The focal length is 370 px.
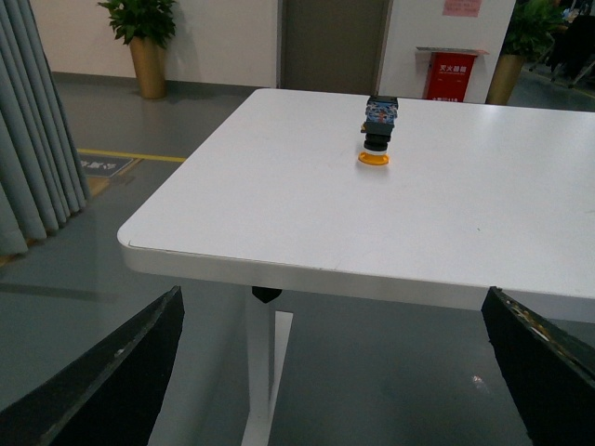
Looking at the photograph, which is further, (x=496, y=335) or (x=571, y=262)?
(x=571, y=262)

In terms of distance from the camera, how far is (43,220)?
1.589 meters

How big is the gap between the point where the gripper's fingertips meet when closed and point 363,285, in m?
0.197

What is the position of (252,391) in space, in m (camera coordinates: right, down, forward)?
(-0.085, 0.309, 0.699)

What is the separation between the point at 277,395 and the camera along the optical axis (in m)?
0.990

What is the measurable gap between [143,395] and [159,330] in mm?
14

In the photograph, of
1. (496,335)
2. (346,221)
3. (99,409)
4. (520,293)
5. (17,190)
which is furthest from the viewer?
(17,190)

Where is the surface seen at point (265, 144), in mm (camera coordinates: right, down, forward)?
(-45, -118, 524)

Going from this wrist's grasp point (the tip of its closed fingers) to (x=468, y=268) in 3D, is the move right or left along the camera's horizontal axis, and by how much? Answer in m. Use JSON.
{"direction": "right", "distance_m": 0.130}

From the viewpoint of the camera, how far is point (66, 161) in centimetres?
169.0

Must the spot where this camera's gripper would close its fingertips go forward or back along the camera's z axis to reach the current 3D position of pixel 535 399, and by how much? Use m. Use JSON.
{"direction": "back", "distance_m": 0.020}

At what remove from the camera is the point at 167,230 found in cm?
32.1

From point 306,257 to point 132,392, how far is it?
0.227 meters

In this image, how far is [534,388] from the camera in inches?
3.21

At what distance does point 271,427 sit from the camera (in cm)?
89.3

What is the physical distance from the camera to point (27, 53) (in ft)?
4.543

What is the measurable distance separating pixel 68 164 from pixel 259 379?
1532mm

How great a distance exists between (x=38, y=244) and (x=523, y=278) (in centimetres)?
180.4

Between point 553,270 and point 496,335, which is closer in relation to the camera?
point 496,335

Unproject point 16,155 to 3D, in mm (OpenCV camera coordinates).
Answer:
(-1068, -277, 1397)

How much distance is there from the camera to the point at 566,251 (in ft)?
1.096

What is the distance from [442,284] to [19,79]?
5.487 feet

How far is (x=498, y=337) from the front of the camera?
0.093 meters

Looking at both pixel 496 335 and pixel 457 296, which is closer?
pixel 496 335

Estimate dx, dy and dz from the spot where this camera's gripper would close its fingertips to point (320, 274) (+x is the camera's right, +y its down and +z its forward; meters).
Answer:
(0.009, 0.015, 0.190)

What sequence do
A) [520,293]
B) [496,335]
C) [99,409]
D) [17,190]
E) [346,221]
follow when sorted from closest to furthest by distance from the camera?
1. [99,409]
2. [496,335]
3. [520,293]
4. [346,221]
5. [17,190]

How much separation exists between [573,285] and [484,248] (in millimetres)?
70
